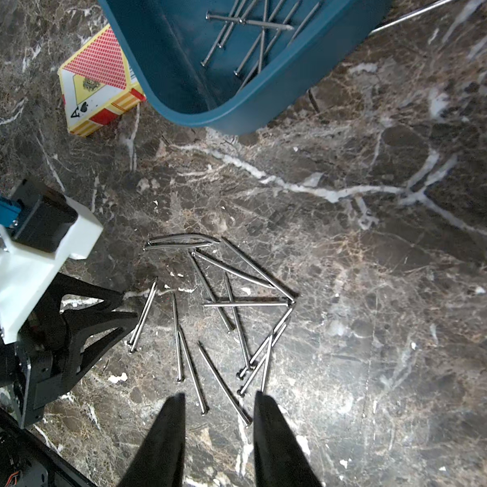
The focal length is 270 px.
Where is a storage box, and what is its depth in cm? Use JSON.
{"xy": [99, 83], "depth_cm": 25.7}
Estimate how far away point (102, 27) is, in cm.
27.6
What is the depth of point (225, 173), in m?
0.220
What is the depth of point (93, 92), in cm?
26.0
